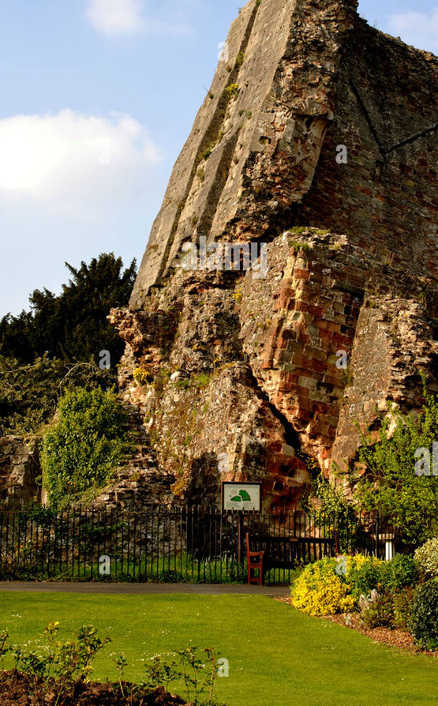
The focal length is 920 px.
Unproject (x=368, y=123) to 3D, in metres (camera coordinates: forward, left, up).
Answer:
(31.62, -5.20, 7.99)

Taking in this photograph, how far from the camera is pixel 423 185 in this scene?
32951 mm

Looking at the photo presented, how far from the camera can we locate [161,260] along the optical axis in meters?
31.3

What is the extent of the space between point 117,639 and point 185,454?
11338mm

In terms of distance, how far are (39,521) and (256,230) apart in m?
10.5

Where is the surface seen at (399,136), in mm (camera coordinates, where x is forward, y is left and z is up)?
(32595, -6496, 7779)

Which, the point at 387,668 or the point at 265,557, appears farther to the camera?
the point at 265,557

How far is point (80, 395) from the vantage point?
81.8ft

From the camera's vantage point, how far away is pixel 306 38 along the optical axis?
27.9 meters

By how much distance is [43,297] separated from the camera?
44876 millimetres

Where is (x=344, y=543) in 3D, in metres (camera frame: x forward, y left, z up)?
(19.64, -2.64, -4.00)

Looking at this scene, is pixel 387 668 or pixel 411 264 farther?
pixel 411 264

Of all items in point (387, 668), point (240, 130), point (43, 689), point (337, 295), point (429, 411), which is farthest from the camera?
point (240, 130)

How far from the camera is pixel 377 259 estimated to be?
2598 centimetres

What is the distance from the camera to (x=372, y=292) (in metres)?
23.5

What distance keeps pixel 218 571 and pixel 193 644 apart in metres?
7.03

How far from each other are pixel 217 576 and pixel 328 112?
49.1ft

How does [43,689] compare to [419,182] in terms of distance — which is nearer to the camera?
[43,689]

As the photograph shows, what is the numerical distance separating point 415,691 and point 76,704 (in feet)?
13.4

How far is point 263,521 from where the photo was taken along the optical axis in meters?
21.0

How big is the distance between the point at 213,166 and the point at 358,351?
9.72 metres

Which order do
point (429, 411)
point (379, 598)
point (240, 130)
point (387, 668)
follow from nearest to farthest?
point (387, 668)
point (379, 598)
point (429, 411)
point (240, 130)

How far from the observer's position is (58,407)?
25.6m
